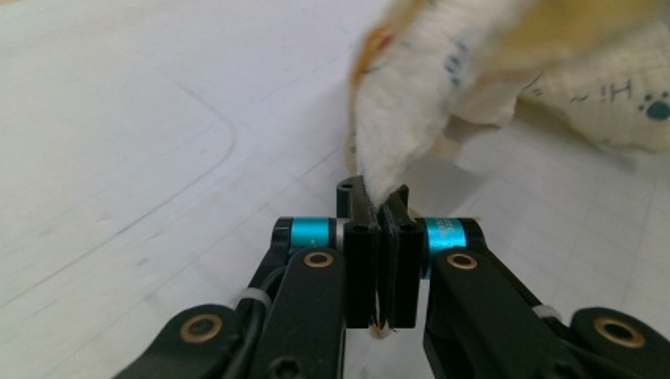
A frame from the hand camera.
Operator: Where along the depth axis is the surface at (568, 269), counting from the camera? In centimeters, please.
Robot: It's roughly 15.3cm from the lens.
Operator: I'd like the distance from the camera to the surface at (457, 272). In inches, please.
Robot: Its depth is about 2.7in.
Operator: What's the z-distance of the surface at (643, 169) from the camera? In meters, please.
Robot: Its depth is about 0.201m.
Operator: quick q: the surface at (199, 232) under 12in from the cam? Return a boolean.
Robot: True
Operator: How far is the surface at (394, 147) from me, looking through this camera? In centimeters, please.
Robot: Estimated at 10.2cm.
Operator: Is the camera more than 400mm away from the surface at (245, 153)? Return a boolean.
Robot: False
